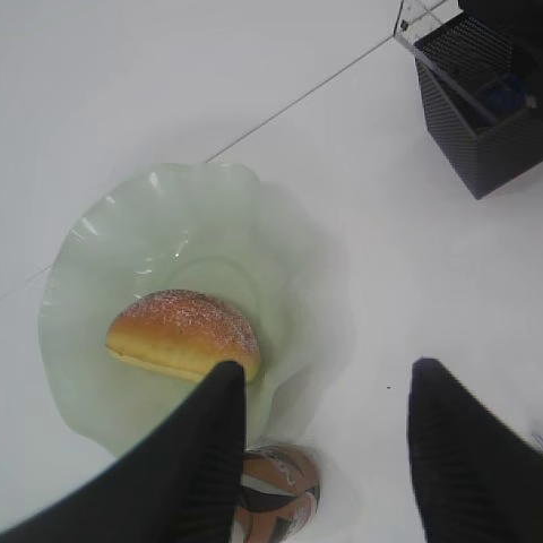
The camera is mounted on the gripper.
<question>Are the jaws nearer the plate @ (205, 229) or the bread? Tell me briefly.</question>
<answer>Looks like the bread.</answer>
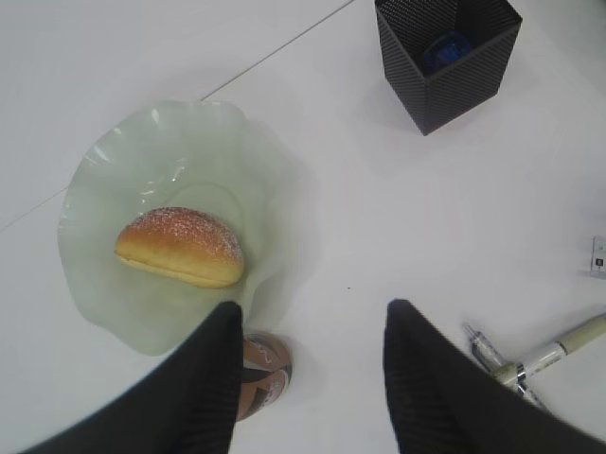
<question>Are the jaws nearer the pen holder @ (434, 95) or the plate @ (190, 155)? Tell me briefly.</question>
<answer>Looks like the pen holder.</answer>
